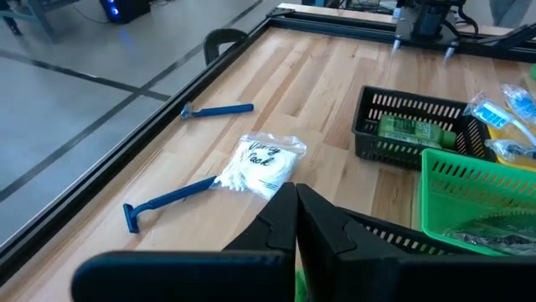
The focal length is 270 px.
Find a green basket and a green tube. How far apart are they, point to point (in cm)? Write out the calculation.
Green basket: pixel (475, 189), depth ≈ 30.3 cm
Green tube: pixel (423, 133), depth ≈ 36.6 cm
Gap across the image ≈ 7.1 cm
Depth gap = 36.6 - 30.3 = 6.3 cm
Total distance = √(gap across the image² + depth gap²) = √(7.1² + 6.3²) = 9.5 cm
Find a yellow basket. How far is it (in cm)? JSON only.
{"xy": [508, 133], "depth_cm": 30.9}
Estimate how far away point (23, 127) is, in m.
1.807
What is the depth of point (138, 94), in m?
2.048
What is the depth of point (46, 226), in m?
0.293
